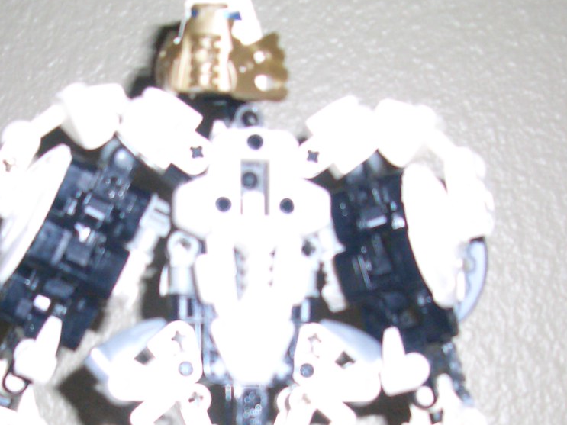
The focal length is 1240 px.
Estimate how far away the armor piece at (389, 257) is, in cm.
32.1
